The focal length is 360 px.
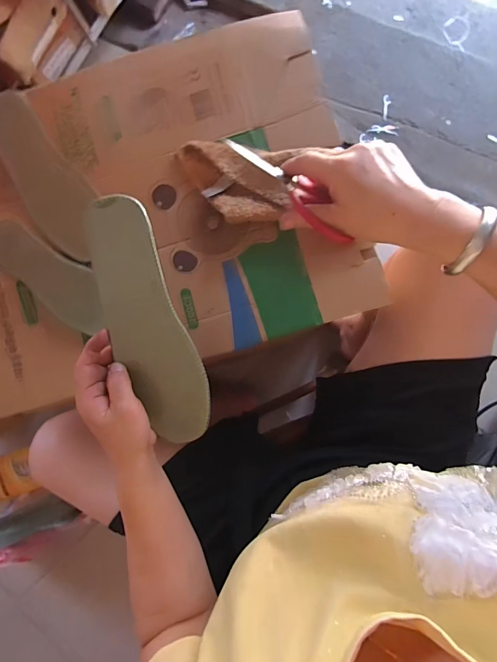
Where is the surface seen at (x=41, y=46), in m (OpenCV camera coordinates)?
(-0.434, -0.596, 0.761)

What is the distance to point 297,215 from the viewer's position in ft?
1.089

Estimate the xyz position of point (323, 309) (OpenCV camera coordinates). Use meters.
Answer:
(0.091, -0.027, 0.446)

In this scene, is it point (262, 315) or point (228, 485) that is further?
point (228, 485)

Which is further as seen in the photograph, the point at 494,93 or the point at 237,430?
the point at 494,93

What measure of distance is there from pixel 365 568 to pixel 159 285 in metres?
0.293

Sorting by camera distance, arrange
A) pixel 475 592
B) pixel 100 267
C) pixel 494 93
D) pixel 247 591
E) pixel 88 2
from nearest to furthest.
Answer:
pixel 475 592, pixel 247 591, pixel 100 267, pixel 88 2, pixel 494 93

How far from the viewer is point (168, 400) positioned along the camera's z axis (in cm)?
39.1

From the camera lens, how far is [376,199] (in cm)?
29.2

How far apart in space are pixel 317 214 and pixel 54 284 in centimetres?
34.6

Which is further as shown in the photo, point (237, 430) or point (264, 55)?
point (237, 430)

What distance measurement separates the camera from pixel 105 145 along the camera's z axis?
0.482 meters

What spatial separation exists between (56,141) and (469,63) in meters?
1.068

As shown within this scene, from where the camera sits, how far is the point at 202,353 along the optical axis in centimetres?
44.8

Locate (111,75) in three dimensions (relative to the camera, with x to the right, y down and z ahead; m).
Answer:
(-0.181, -0.338, 0.482)

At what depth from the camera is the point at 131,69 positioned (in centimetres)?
47.7

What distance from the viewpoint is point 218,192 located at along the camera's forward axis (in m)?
0.453

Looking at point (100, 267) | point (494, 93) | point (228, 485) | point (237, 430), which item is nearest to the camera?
point (100, 267)

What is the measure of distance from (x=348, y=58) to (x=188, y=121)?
0.782m

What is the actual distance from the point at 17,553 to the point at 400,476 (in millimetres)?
987

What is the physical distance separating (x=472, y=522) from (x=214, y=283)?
0.352 meters

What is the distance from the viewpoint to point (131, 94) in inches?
18.87

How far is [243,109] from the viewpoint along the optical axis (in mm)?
475
